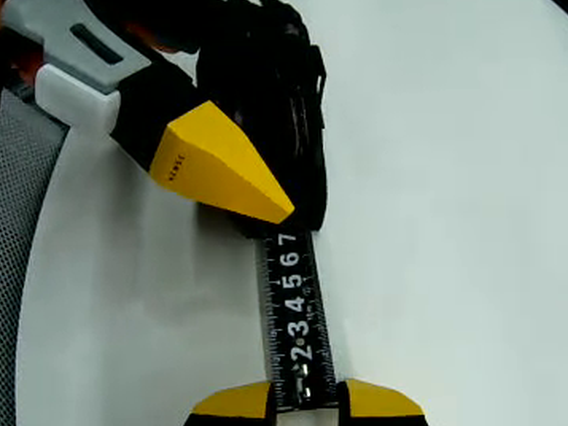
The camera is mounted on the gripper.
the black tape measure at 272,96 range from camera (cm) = 12
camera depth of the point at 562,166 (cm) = 16
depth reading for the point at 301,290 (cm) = 12
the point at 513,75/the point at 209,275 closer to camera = point at 209,275
